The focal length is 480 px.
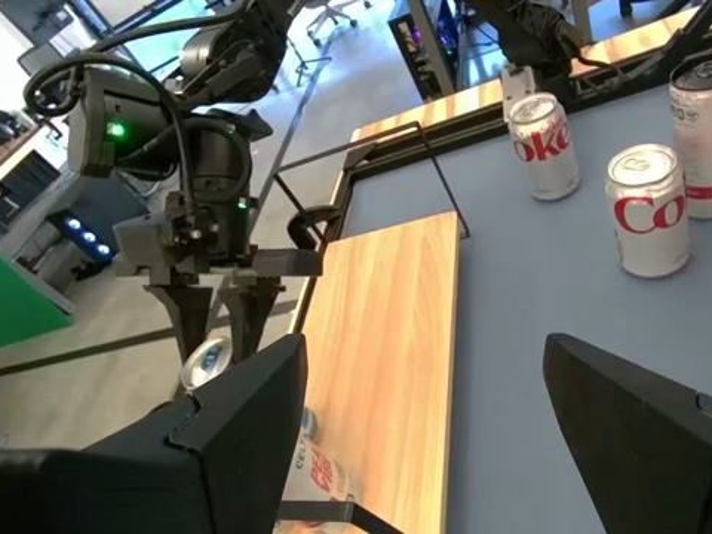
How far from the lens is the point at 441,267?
21.95 inches

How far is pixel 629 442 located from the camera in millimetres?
73

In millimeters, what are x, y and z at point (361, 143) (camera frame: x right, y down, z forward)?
(11, -236, 920)

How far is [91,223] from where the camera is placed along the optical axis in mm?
2618

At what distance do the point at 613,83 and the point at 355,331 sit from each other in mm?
525

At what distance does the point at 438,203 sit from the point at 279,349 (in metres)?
0.640

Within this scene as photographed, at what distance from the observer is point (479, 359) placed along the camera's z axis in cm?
49.1

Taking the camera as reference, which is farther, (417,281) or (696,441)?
(417,281)

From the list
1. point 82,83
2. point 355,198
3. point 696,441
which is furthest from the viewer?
point 355,198

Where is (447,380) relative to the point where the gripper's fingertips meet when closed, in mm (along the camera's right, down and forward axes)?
(70, 87, 337)

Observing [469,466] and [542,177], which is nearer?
[469,466]

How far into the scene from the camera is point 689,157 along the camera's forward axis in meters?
0.444

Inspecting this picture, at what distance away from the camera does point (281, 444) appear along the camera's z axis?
0.287 ft

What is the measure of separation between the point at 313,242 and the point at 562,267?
0.408m

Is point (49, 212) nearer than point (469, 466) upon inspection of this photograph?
No

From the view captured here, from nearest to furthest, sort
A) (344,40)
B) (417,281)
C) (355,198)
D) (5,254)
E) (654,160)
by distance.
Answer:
(654,160), (417,281), (355,198), (5,254), (344,40)

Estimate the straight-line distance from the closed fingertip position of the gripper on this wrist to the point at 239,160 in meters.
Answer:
0.323

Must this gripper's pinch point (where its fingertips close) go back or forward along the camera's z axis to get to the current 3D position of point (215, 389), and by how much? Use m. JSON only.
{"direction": "back", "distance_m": 0.031}

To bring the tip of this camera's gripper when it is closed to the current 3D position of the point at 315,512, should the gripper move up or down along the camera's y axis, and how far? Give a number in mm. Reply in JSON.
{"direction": "down", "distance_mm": 118}

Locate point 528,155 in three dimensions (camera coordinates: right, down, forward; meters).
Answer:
(0.211, -0.137, 0.576)

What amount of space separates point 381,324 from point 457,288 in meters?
0.106

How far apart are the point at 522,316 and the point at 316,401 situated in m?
0.237

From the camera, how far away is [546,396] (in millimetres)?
427

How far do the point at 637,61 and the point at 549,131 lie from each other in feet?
1.009

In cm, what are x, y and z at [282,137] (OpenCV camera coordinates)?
(-51.0, -90.8, 340.0)

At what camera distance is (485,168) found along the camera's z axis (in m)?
0.709

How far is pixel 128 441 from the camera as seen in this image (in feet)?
0.204
